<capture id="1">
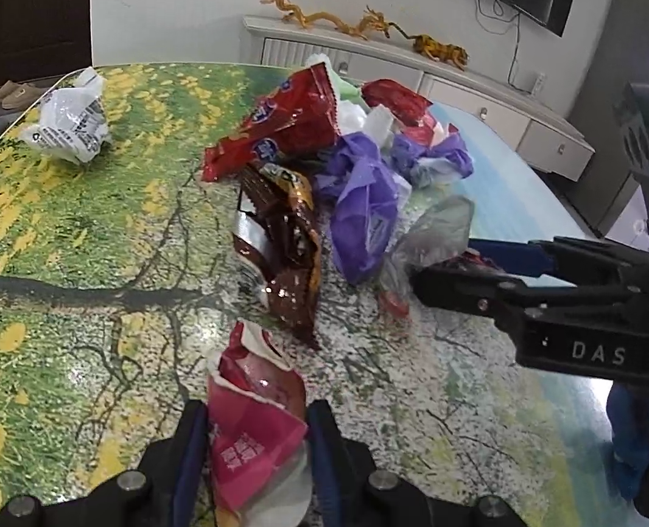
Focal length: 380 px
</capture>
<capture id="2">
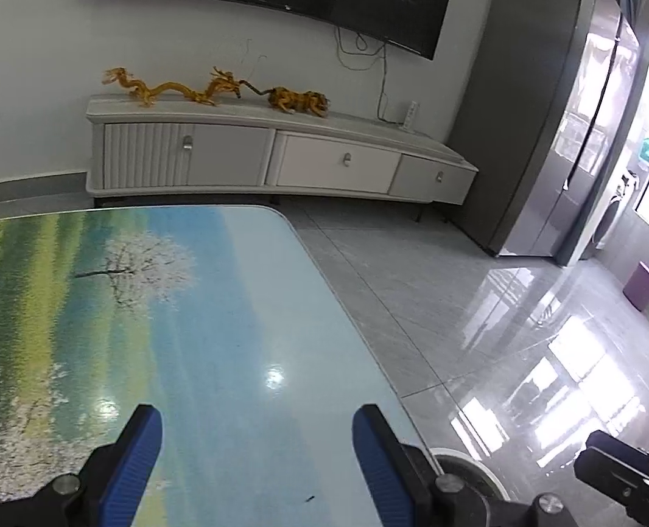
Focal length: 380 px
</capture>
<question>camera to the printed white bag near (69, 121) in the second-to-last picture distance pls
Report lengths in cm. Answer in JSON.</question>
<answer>{"value_cm": 19.7}</answer>
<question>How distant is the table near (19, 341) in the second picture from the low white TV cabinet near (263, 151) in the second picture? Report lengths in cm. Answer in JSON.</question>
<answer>{"value_cm": 116.8}</answer>
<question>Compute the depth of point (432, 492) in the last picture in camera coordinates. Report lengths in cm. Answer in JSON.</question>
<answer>{"value_cm": 7.2}</answer>
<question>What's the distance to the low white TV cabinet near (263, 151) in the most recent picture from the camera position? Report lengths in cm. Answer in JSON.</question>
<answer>{"value_cm": 129.1}</answer>
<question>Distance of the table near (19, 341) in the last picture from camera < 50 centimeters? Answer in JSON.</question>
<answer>{"value": true}</answer>
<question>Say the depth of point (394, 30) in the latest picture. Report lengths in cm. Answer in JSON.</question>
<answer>{"value_cm": 144.8}</answer>
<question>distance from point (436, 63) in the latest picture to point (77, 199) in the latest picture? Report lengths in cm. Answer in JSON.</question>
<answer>{"value_cm": 184.4}</answer>
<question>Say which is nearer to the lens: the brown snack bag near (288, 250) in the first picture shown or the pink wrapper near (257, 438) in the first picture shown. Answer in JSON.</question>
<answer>{"value": "pink wrapper"}</answer>
